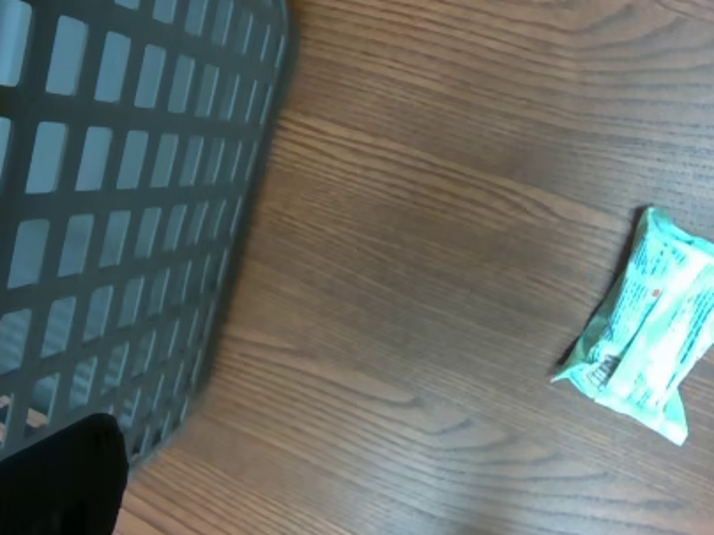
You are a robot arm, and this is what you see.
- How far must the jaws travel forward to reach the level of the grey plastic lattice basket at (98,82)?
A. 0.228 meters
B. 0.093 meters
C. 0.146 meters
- C.
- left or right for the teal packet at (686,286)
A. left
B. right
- B.
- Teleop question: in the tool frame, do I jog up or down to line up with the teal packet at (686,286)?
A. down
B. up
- A.
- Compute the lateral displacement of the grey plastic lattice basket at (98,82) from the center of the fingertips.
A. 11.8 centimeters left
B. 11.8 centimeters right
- A.
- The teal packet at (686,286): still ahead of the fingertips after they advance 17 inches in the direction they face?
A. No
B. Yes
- A.
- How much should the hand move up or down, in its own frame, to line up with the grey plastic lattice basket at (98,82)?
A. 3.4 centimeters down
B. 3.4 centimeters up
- B.
